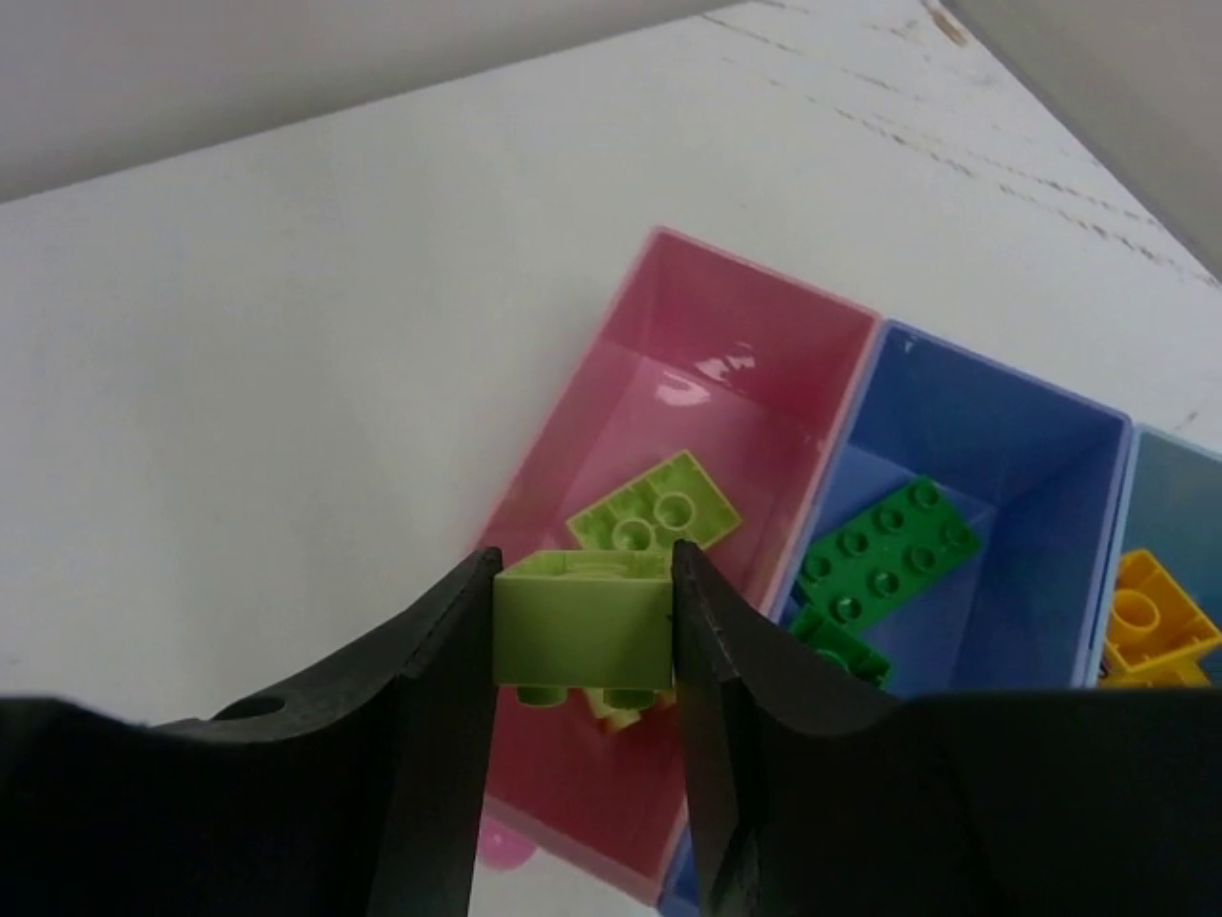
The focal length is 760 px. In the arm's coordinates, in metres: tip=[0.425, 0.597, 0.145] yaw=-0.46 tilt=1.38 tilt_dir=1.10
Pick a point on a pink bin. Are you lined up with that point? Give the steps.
Pink bin: pixel (728, 362)
Where the gripper would land if lowered straight down: (588, 561)
Error right in the image ≈ 0.053 m
Error up in the image ≈ 0.108 m
Image right, in the arm's axes = (cos(yaw), sin(yaw)) = (cos(-0.46), sin(-0.46)) = (0.896, -0.444)
Image up, in the arm's axes = (-sin(yaw), cos(yaw)) = (0.444, 0.896)
Move = error right × image right + error up × image up = 0.053 × (0.896, -0.444) + 0.108 × (0.444, 0.896) = (0.095, 0.073) m
Target = tip + move = (0.425, 0.597) + (0.095, 0.073) = (0.520, 0.670) m
Distance to move = √(0.095² + 0.073²) = 0.120 m
Lined up (within 0.02 m)? 0.120 ≥ 0.02, so no
